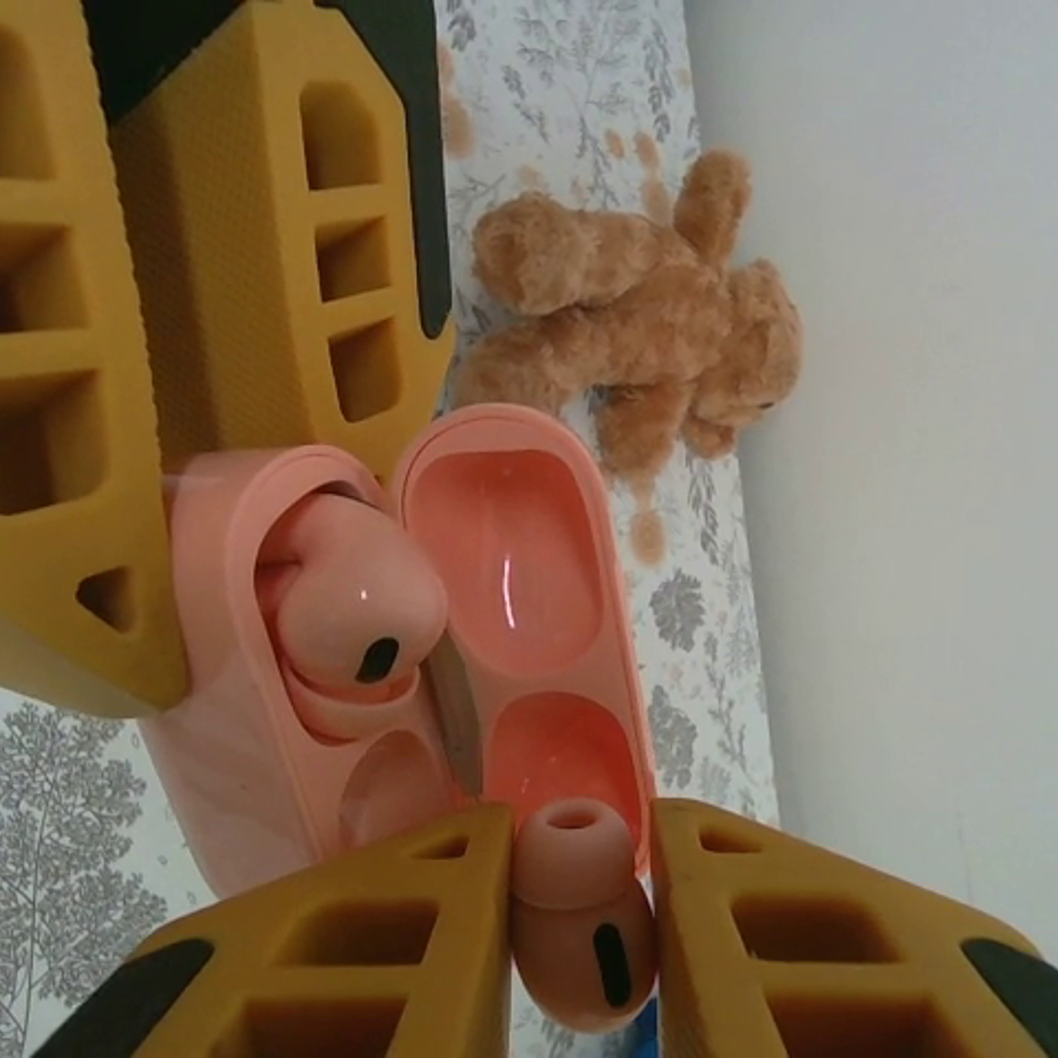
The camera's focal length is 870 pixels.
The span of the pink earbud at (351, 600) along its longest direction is 2.4 centimetres.
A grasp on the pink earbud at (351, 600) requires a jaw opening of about 1.6 centimetres.
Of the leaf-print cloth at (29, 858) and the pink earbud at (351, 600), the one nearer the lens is the pink earbud.
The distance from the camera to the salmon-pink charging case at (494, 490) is 8.9 centimetres.
